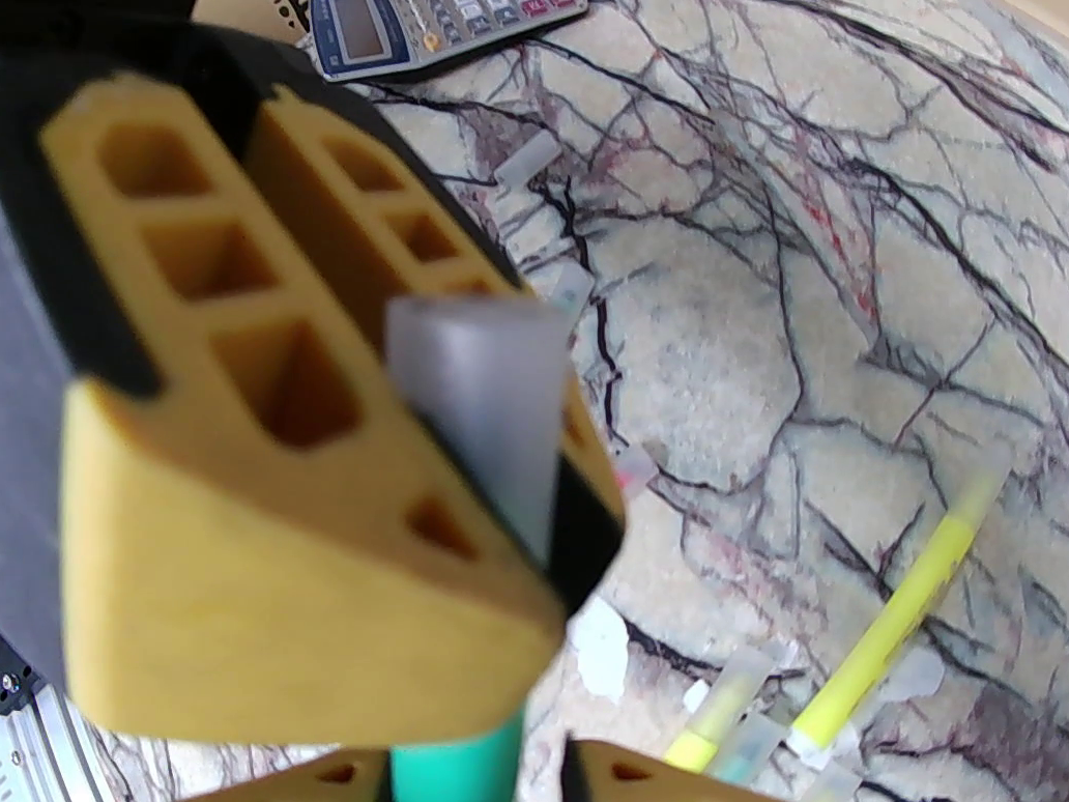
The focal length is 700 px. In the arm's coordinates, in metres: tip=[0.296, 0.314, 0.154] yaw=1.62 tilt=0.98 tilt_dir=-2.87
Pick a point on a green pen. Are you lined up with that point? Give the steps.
Green pen: at (455, 799)
Spot straight below the gripper: (503, 716)
Error right in the image ≈ 0.002 m
Error up in the image ≈ -0.009 m
Image right, in the arm's axes = (cos(yaw), sin(yaw)) = (cos(1.62), sin(1.62)) = (-0.049, 0.999)
Image up, in the arm's axes = (-sin(yaw), cos(yaw)) = (-0.999, -0.049)
Move = error right * image right + error up * image up = 0.002 * (-0.049, 0.999) + (-0.009) * (-0.999, -0.049) = (0.009, 0.002) m
Goal = tip + move = (0.296, 0.314) + (0.009, 0.002) = (0.305, 0.316) m
Distance to move = sqrt(0.009^2 + 0.002^2) = 0.009 m
Lined up (within 0.02 m)? 0.009 < 0.02, so yes
